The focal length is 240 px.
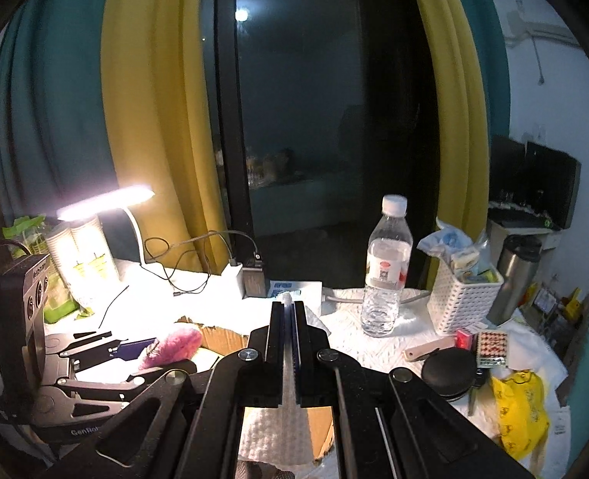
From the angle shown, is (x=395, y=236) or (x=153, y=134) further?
(x=153, y=134)

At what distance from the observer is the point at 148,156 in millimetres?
466

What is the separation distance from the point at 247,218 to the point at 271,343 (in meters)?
0.748

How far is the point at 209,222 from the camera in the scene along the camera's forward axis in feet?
1.979

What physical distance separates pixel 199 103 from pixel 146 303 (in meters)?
0.463

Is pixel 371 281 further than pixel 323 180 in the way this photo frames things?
No

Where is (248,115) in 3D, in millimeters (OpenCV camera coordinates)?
(-143, -391, 669)

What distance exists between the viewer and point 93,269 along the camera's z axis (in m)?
0.364

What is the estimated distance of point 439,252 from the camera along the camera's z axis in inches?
14.44

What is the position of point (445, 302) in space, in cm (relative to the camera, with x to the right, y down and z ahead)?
(24.7, 10.0, 32.0)

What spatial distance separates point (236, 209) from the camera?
31.10 inches

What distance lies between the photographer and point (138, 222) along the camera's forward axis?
535 millimetres

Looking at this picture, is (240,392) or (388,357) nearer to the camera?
(240,392)

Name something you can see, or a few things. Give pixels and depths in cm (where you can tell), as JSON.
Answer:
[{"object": "yellow plastic bag", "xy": [520, 410]}, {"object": "small red box", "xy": [465, 338], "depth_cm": 27.5}, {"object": "round black disc", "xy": [449, 373], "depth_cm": 22.5}, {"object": "clear water bottle", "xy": [386, 270]}, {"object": "steel tumbler", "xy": [515, 278]}, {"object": "dark window", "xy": [301, 128]}]

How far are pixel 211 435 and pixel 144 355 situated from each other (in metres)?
0.144

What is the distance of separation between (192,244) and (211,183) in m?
0.192

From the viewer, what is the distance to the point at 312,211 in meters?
0.840

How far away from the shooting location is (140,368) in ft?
0.423
